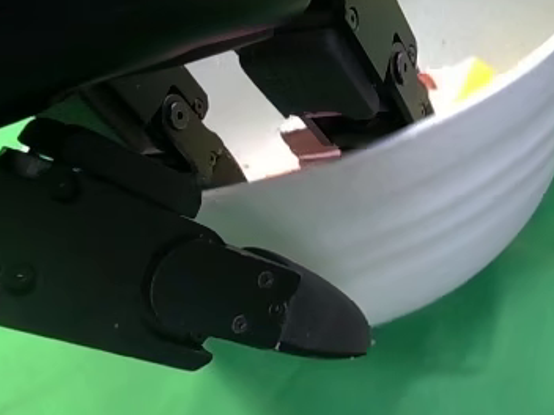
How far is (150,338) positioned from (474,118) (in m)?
0.091

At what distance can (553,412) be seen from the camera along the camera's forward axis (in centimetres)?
18.6

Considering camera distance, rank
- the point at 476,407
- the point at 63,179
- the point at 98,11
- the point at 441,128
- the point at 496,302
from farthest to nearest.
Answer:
the point at 496,302, the point at 476,407, the point at 441,128, the point at 63,179, the point at 98,11

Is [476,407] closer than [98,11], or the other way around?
[98,11]

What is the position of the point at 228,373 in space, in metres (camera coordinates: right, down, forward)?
(-0.017, 0.061, 0.231)

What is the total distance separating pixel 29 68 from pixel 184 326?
5.9 cm

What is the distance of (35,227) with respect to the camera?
3.78 inches

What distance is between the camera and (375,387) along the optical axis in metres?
0.202

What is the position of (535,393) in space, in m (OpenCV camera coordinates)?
(0.081, 0.058, 0.189)

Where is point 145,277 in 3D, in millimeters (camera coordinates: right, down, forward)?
(-22, 12, 109)

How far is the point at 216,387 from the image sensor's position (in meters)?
0.227

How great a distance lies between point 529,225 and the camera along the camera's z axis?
23.6 centimetres

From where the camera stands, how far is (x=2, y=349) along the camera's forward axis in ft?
0.956

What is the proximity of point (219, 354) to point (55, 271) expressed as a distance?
15.0cm

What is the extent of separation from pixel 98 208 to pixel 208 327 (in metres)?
0.032

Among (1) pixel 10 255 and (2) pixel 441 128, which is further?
(2) pixel 441 128

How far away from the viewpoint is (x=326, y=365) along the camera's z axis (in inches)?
8.55

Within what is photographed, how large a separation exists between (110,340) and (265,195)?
0.177ft

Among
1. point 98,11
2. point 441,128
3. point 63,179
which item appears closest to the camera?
point 98,11

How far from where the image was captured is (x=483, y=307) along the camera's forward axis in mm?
214

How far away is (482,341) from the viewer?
0.203 meters

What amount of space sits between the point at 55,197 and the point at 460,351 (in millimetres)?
149

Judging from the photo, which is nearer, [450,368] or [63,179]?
[63,179]
